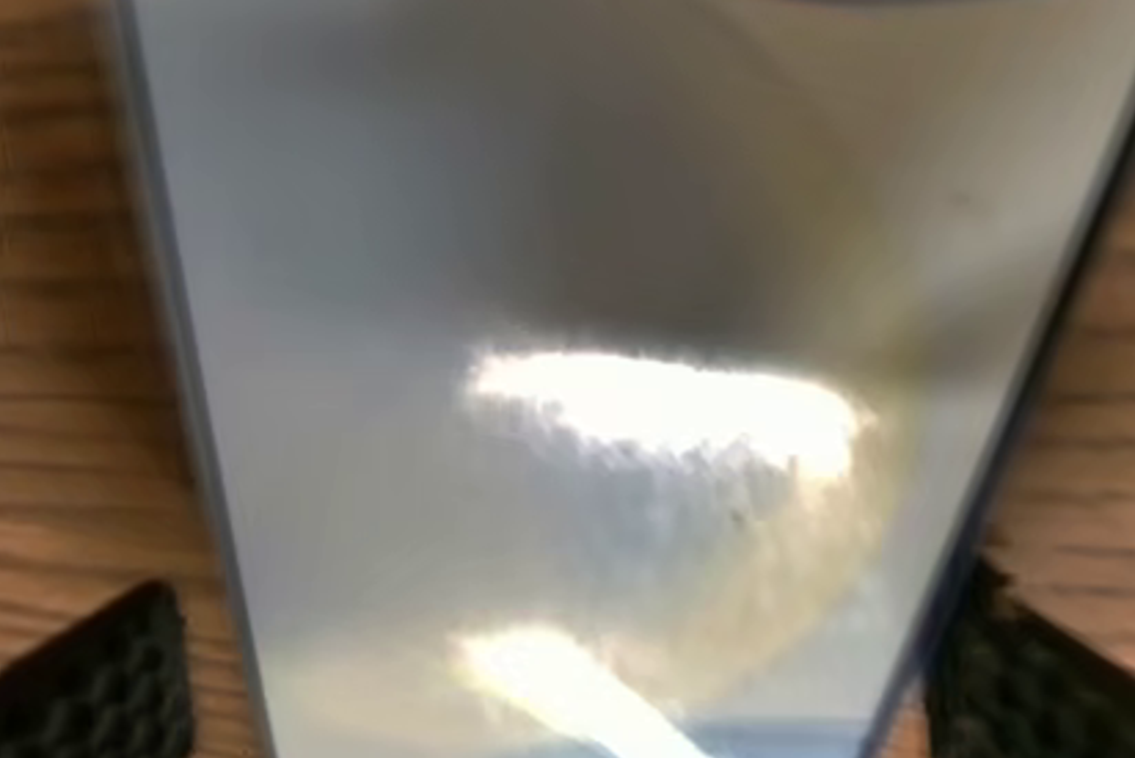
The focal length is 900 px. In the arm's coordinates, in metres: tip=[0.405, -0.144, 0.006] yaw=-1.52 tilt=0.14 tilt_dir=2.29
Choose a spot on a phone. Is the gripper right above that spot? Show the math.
Phone: pixel (643, 103)
Spot straight below the gripper: (522, 630)
Gap right in the picture ≈ 0.008 m
Gap up in the picture ≈ 0.059 m
Picture right, in the arm's axes = (cos(yaw), sin(yaw)) = (cos(-1.52), sin(-1.52)) = (0.051, -0.999)
Picture up, in the arm's axes = (-sin(yaw), cos(yaw)) = (0.999, 0.051)
Move = gap right × picture right + gap up × picture up = 0.008 × (0.051, -0.999) + 0.059 × (0.999, 0.051) = (0.059, -0.005) m
Target = tip + move = (0.405, -0.144) + (0.059, -0.005) = (0.464, -0.149) m
Length of the move = √(0.059² + (-0.005)²) = 0.059 m
Lined up (within 0.02 m)? 0.059 ≥ 0.02, so no
